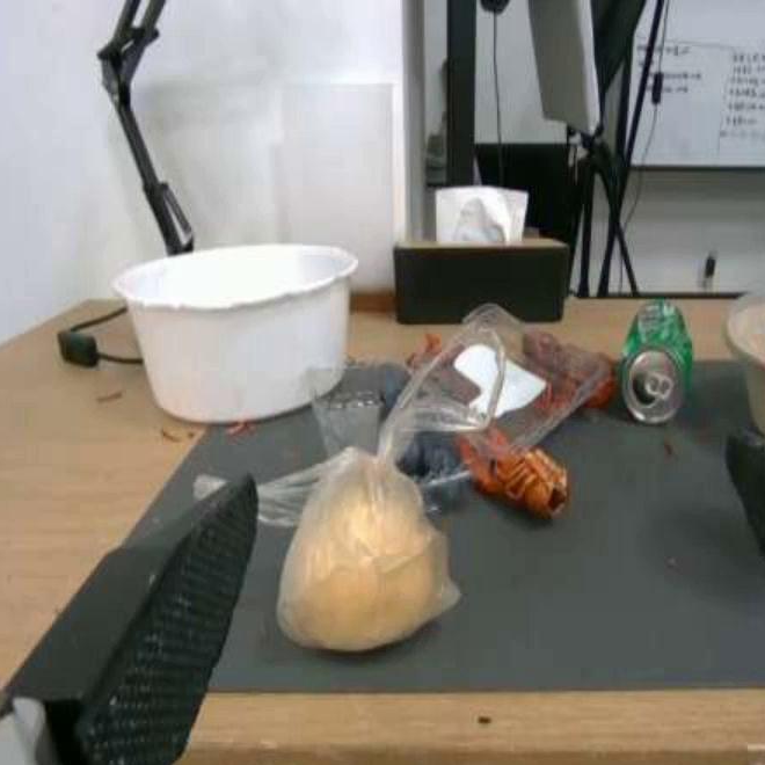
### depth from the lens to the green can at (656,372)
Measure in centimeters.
The camera is 49.8 cm from the green can at (656,372).

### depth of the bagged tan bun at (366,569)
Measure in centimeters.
The camera is 27.4 cm from the bagged tan bun at (366,569).

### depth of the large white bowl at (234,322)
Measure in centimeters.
The camera is 47.2 cm from the large white bowl at (234,322).

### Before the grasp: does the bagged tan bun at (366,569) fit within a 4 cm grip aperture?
No.

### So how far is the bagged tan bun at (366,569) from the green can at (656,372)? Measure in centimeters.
Close to 33.2 cm.

